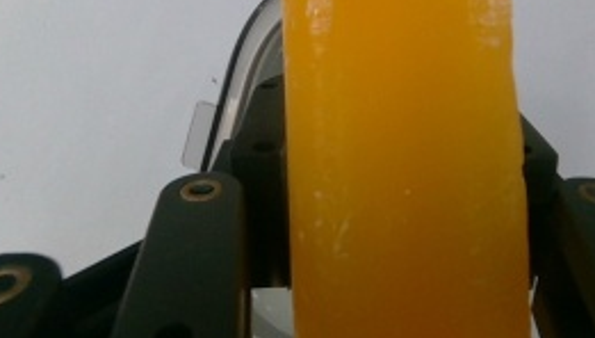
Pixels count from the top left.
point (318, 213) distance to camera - 0.074m
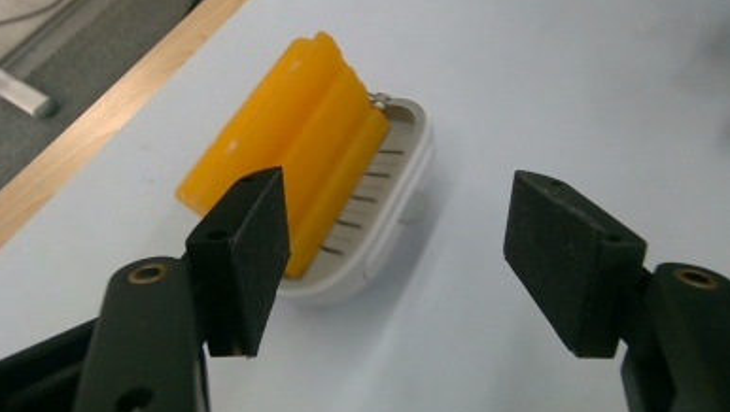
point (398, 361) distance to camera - 0.221m
